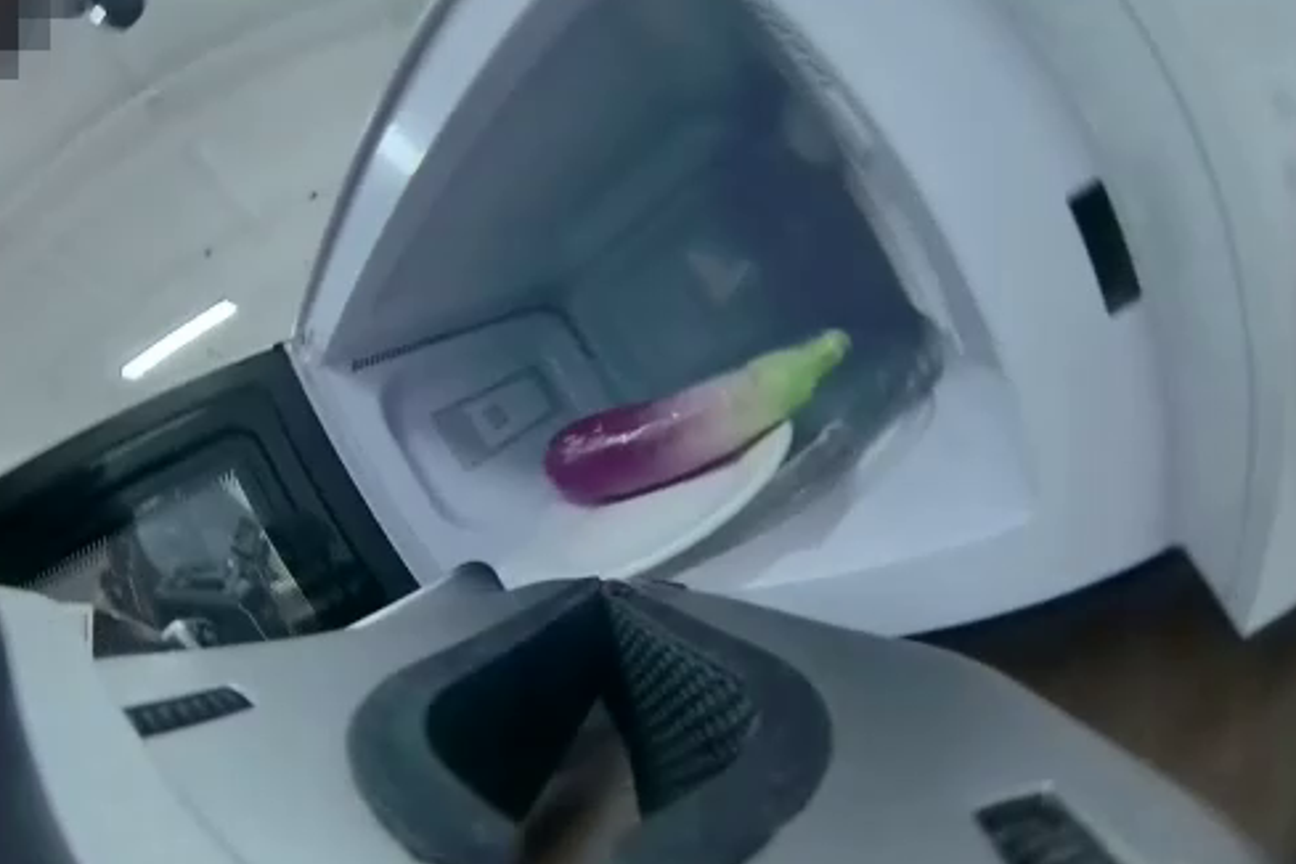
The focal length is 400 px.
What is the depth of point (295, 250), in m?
3.18
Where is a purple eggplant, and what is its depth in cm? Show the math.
Position in the image: (626, 451)
Opposite edges: (692, 387), (718, 462)
Apparent size = √((718 − 692)² + (462 − 387)²) = 79 px
Actual size ≈ 3.3 cm
Depth = focal length × actual size ÷ apparent size = 400 × 3.3 ÷ 79 = 16.7 cm
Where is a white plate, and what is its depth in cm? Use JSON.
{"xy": [695, 507], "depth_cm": 15.1}
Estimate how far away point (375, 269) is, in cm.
16.4
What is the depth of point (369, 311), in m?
0.20
